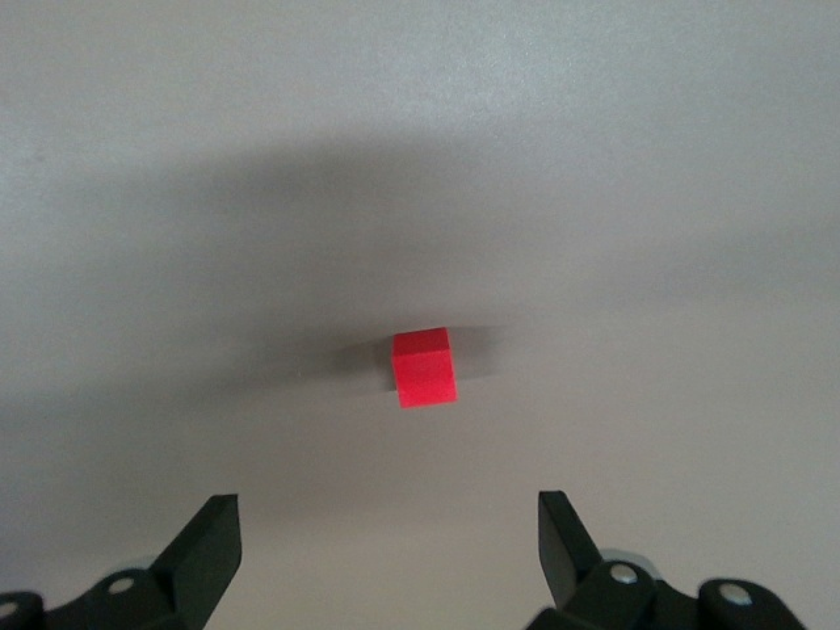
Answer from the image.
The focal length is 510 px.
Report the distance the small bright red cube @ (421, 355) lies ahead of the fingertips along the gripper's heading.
5 inches
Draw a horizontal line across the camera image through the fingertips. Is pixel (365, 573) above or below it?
below
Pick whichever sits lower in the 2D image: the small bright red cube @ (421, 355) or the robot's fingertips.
the robot's fingertips
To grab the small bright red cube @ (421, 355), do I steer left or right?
right
